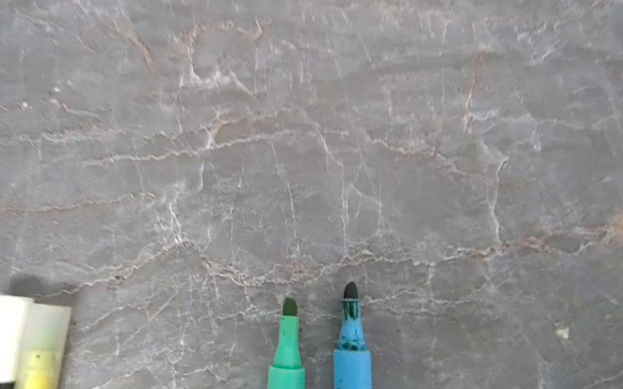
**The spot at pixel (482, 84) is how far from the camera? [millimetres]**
Estimated at 211 mm.

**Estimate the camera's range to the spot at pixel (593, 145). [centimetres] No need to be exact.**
21 cm, roughly.

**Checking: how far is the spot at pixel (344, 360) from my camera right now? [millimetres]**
Approximately 155 mm.

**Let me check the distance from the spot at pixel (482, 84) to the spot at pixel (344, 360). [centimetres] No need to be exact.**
Somewhere around 14 cm.

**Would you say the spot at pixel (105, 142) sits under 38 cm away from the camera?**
yes

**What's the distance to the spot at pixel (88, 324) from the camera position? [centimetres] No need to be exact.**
Somewhere near 15 cm.

